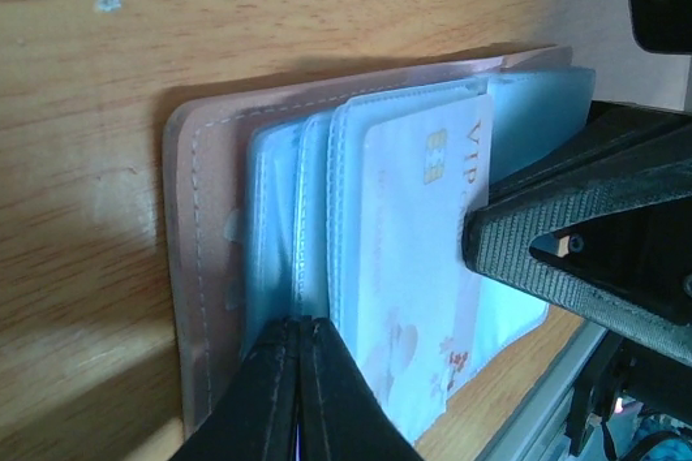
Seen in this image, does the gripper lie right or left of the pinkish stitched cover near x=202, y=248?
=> Right.
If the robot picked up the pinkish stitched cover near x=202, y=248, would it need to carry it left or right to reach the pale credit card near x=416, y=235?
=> Right.
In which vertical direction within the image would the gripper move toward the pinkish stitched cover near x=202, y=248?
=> Up.
